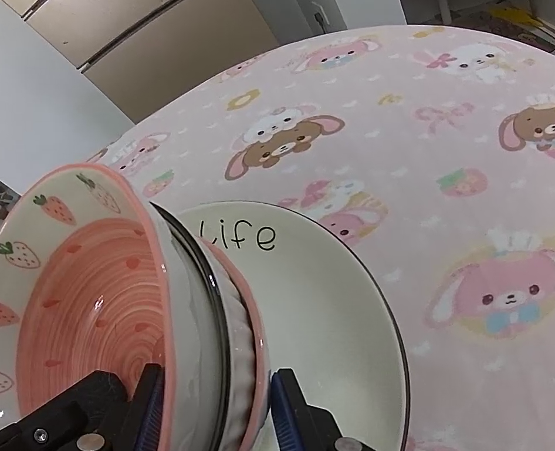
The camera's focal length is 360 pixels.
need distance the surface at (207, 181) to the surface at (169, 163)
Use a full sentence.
The surface at (207, 181) and the surface at (169, 163) are 6.6 centimeters apart.
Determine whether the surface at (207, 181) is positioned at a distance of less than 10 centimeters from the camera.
no
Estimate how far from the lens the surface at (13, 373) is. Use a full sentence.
Seen from the camera, the surface at (13, 373) lies at a depth of 11.9 centimeters.
